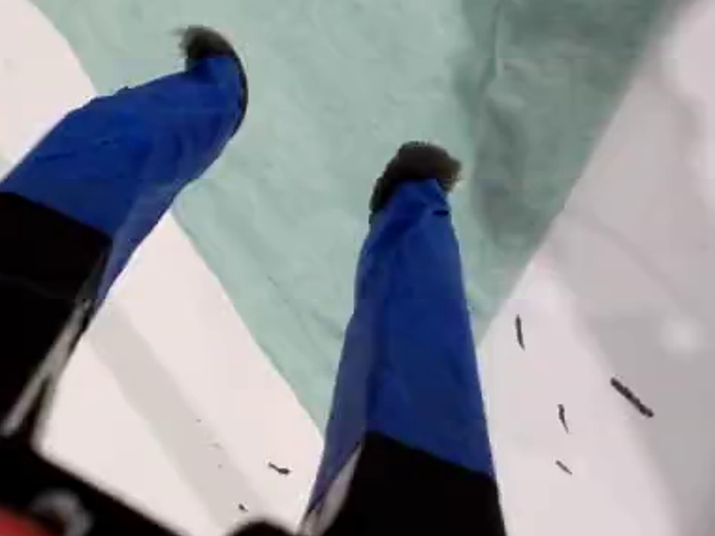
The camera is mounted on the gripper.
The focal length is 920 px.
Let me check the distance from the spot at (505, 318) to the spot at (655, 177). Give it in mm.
I'd say 71 millimeters.
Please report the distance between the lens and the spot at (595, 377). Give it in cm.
Roughly 28.2 centimeters from the viewpoint.
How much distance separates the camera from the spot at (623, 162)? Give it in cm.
I'd say 25.6 centimeters.
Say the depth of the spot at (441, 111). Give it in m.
Maybe 0.292 meters.
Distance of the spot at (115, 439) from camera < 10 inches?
no
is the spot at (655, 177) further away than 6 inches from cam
yes
